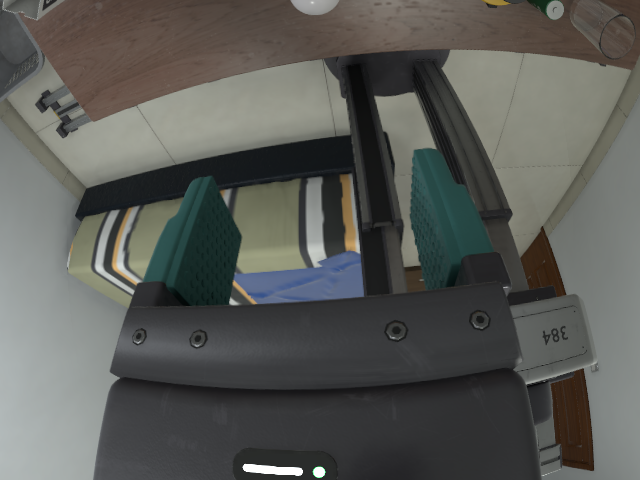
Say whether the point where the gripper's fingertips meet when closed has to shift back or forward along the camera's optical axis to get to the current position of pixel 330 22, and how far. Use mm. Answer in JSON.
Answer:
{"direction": "forward", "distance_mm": 258}

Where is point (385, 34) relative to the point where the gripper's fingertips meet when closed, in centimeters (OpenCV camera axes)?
(9.8, -28.6, 27.3)

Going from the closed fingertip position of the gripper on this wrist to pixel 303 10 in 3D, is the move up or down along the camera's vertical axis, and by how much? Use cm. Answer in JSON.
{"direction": "up", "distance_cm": 23.8}

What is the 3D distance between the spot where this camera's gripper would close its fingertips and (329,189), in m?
1.22

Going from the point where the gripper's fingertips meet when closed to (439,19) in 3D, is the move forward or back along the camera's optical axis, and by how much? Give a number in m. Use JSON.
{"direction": "forward", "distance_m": 0.243}

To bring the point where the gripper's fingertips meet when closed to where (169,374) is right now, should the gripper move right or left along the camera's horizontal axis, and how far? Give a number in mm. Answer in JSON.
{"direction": "left", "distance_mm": 32}

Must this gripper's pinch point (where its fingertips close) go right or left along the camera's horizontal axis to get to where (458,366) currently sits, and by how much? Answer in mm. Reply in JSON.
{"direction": "right", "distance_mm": 28}

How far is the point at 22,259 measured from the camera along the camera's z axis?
120.6cm

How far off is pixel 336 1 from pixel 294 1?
4.6 cm

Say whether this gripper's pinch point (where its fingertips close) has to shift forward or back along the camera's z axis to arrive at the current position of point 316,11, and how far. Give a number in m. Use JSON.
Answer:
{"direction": "forward", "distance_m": 0.164}

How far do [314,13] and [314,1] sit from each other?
0.068 ft

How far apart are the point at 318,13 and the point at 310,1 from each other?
0.075ft

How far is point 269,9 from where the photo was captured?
0.37m

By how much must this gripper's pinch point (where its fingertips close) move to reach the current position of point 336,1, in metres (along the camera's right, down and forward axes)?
(0.020, -0.246, 0.159)

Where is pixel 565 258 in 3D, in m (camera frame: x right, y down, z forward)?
(1.897, 0.143, 1.989)

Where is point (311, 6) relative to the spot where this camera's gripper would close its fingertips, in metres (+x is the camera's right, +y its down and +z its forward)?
(-0.008, -0.235, 0.155)

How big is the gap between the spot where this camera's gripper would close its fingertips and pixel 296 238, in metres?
1.12

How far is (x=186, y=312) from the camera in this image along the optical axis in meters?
0.07

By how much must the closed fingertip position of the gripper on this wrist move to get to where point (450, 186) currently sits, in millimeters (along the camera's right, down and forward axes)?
(42, 1, -36)

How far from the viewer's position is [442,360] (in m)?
0.06
